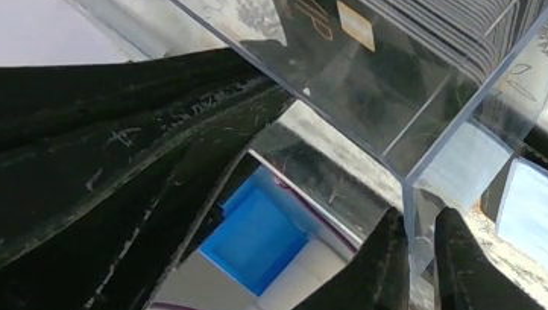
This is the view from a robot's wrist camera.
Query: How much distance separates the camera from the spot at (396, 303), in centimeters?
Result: 9.2 cm
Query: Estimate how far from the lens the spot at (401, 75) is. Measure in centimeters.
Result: 12.4 cm
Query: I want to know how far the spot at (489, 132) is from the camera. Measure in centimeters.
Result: 13.8 cm
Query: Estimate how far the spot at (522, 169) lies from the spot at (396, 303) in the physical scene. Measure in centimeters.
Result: 13.2 cm
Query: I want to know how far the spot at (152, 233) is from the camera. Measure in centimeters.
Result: 17.6 cm
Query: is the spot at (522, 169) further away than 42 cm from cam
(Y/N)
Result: N
